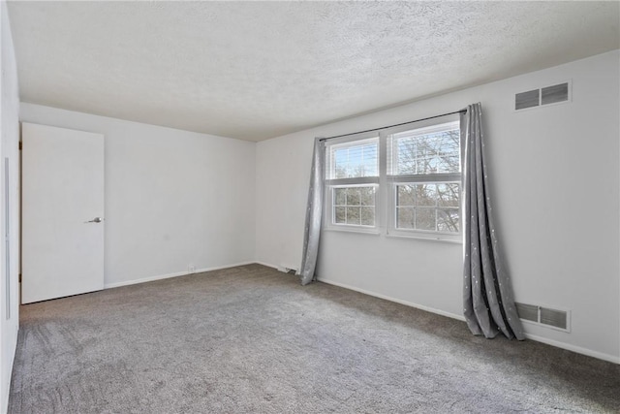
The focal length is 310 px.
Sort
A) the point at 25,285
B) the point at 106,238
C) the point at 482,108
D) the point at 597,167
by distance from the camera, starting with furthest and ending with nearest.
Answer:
the point at 106,238 > the point at 25,285 > the point at 482,108 > the point at 597,167

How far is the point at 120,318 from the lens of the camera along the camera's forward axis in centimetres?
321

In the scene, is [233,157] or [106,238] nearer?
[106,238]

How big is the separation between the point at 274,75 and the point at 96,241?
10.8 feet

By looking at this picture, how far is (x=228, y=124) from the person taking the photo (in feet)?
15.3

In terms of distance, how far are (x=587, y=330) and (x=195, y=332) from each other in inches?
131

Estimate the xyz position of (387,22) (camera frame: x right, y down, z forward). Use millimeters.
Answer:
(498, -1189, 1994)

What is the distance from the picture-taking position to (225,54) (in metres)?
2.45

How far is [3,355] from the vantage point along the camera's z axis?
1726 mm

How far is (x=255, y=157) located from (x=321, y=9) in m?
4.37

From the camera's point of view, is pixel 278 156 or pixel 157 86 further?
pixel 278 156

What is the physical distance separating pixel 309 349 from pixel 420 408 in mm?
999

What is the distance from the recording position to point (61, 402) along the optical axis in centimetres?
189

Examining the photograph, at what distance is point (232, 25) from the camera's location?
2045 millimetres

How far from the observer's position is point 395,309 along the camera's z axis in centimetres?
353

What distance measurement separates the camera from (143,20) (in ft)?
6.57

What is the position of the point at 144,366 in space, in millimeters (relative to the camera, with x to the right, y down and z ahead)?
(-1240, 1192, 2316)

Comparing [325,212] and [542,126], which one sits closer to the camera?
[542,126]

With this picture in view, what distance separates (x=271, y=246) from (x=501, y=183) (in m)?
3.87

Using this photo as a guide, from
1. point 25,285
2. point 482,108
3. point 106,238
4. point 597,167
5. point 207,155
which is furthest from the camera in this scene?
point 207,155

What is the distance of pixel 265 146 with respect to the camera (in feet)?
19.1

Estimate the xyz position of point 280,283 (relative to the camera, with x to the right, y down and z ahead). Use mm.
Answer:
(-441, 1143, 4609)

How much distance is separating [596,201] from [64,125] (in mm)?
5722
